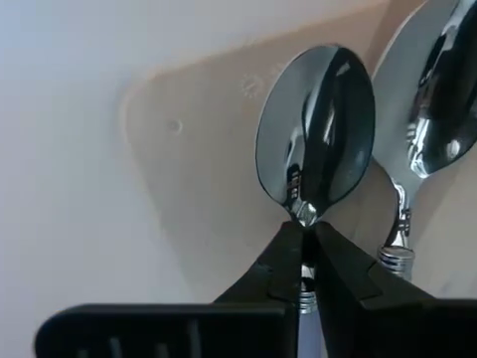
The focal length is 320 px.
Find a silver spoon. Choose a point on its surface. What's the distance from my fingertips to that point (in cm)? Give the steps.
Where the fingertips would meet: at (306, 237), depth ≈ 11.0 cm
Silver spoon: at (438, 73), depth ≈ 9.1 cm
Ahead = object depth - fingertip depth = 9.1 - 11.0 = -1.9 cm
Right of the fingertips ≈ 3.6 cm
Down from the fingertips ≈ -5.0 cm
Total distance = √(ahead² + right² + down²) = √((-1.9)² + 3.6² + (-5.0)²) = 6.4 cm
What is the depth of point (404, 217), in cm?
10.5
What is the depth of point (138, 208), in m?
0.109
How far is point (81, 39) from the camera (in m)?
0.095
